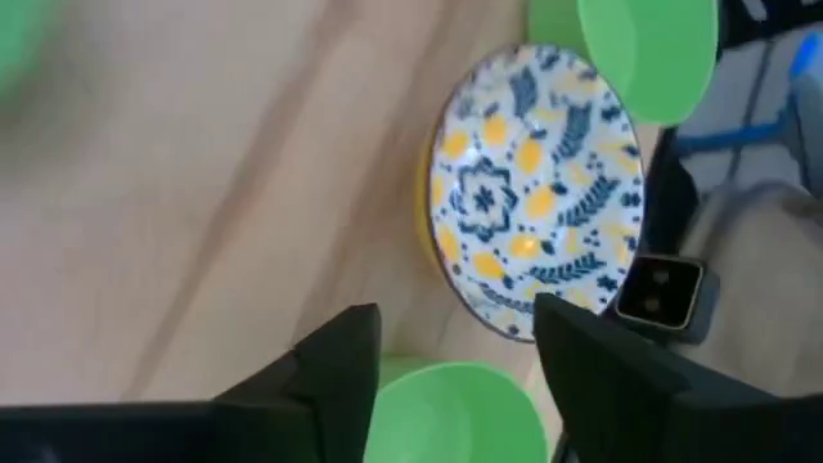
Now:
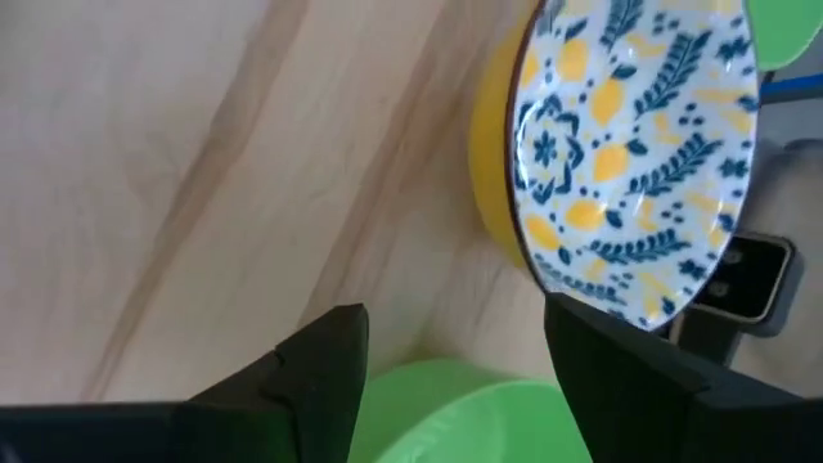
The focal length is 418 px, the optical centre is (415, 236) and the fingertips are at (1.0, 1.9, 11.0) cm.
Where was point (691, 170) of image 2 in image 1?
[601, 203]
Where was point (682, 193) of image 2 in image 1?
[596, 222]
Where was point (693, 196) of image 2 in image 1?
[605, 223]
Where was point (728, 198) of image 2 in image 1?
[630, 223]
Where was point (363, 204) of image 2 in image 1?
[344, 239]
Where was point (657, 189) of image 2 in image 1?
[578, 221]
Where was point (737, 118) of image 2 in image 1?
[626, 162]
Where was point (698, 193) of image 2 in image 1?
[608, 221]
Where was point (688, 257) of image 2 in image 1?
[604, 273]
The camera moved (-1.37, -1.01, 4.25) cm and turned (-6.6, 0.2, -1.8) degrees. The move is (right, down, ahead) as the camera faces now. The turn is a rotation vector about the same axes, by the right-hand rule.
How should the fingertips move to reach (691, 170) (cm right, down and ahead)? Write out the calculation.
In image 1: (601, 203)
Lens distortion: small
Without the rotation = (601, 203) rotated by (6.6, -0.2, 1.8) degrees = (604, 160)
Shift in x = 604 − 691 = -87 px
Pixels from centre = 604 − 415 = 189 px
Depth = (focal length × move right − pixels from centre × move ahead) / shift = (418 × (-1.37) − 189 × 4.25) / (-87) = (-572.66 − 803.25) / (-87) = -1375.91 / (-87) = 15.8 cm
Right of the camera = (x − centre x) × depth / focal length = (691 − 415) × 15.8 / 418 = 10.4 cm
Down from the camera = (y − centre y) × depth / focal length = (170 − 236) × 15.8 / 418 = -2.5 cm
Offset = (right, down, depth) − fingertips = (10.4, -2.5, 15.8) − (1.0, 1.9, 11.0) = (9.4, -4.4, 4.8) cm
Between the fingers? no
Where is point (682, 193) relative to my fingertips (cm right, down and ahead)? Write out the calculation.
In image 1: (596, 222)
Lens distortion: small
Without the rotation = (596, 222) rotated by (6.6, -0.2, 1.8) degrees = (597, 179)
Shift in x = 597 − 682 = -85 px
Pixels from centre = 597 − 415 = 182 px
Depth = (focal length × move right − pixels from centre × move ahead) / shift = (418 × (-1.37) − 182 × 4.25) / (-85) = (-572.66 − 773.5) / (-85) = -1346.16 / (-85) = 15.8 cm
Right of the camera = (x − centre x) × depth / focal length = (682 − 415) × 15.8 / 418 = 10.1 cm
Down from the camera = (y − centre y) × depth / focal length = (193 − 236) × 15.8 / 418 = -1.6 cm
Offset = (right, down, depth) − fingertips = (10.1, -1.6, 15.8) − (1.0, 1.9, 11.0) = (9.1, -3.5, 4.8) cm
Between the fingers? no
